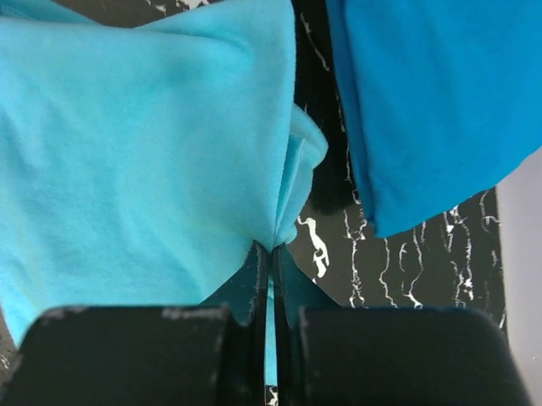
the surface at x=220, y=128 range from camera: 169 mm
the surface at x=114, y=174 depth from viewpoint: 183 mm
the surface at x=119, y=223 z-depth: 188 mm
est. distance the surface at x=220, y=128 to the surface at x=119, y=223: 80 mm
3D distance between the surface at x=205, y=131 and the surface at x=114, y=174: 58 mm
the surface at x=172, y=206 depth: 186 mm
